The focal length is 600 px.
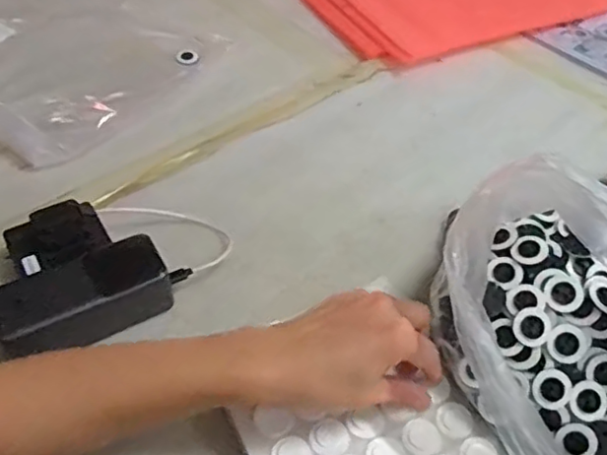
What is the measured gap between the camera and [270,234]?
591mm

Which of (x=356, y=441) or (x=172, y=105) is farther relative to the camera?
(x=172, y=105)

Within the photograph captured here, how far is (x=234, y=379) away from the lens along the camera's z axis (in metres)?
0.371

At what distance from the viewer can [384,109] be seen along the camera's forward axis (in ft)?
2.395

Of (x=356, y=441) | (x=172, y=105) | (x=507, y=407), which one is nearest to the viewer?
(x=507, y=407)

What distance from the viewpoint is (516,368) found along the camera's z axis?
1.342 feet

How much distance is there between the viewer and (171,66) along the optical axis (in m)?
0.754

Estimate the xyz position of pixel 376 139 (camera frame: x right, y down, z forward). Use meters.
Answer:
(0.085, -0.103, 0.697)

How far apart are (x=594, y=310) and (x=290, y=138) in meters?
0.380

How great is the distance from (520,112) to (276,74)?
12.10 inches

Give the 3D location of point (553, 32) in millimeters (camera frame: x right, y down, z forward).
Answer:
(358, -281, 845)

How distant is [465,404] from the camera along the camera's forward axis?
439 mm

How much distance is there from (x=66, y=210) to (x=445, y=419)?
0.355m

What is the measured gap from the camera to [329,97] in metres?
0.729

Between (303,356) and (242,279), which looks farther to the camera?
(242,279)

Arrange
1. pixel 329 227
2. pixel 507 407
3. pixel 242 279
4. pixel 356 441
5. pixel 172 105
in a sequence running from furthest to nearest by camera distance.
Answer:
1. pixel 172 105
2. pixel 329 227
3. pixel 242 279
4. pixel 356 441
5. pixel 507 407

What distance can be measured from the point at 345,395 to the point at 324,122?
0.399 meters

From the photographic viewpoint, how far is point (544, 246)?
447mm

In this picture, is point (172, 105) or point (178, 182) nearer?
point (178, 182)

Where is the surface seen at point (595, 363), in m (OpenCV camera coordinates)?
(0.206, 0.096, 0.413)

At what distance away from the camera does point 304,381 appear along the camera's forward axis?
1.214 ft

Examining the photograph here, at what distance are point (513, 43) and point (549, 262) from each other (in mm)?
473

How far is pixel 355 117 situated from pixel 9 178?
37.7 centimetres
